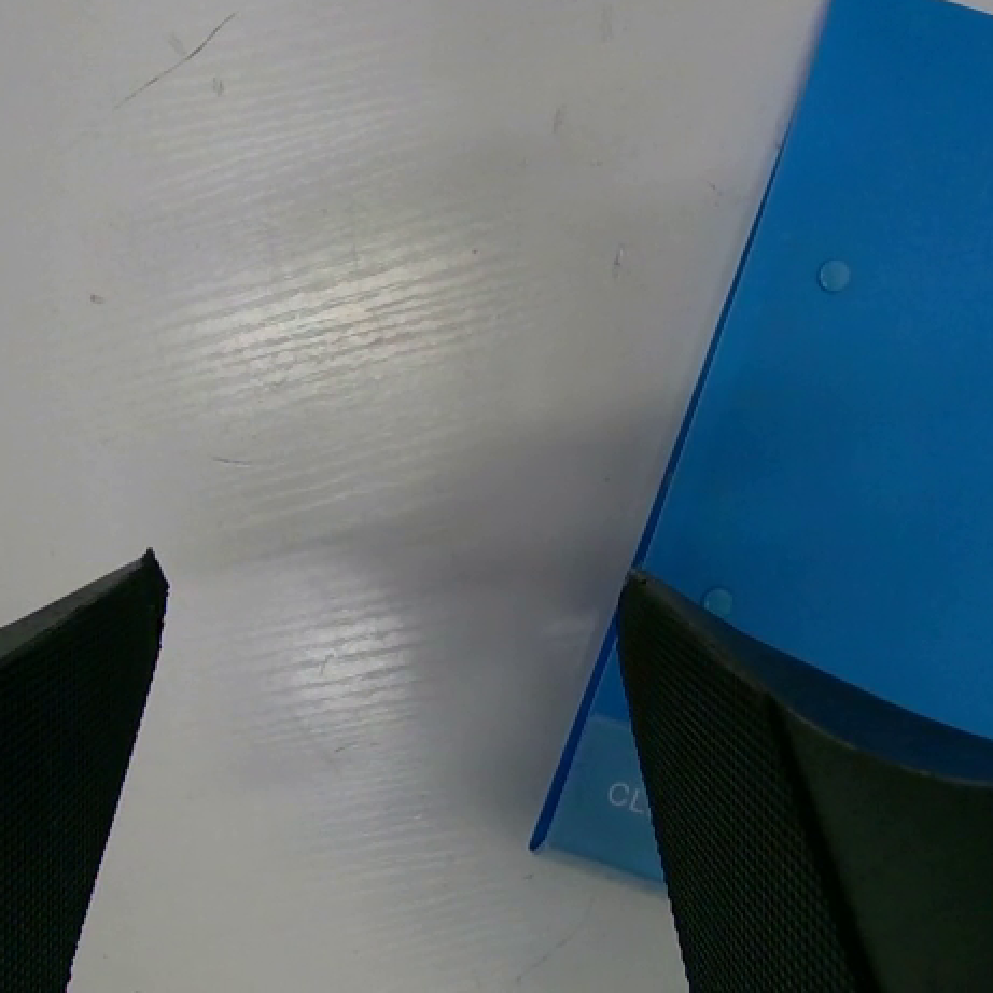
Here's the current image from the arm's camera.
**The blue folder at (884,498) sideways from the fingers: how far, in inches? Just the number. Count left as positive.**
-5

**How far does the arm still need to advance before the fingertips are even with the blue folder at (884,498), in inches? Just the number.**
2

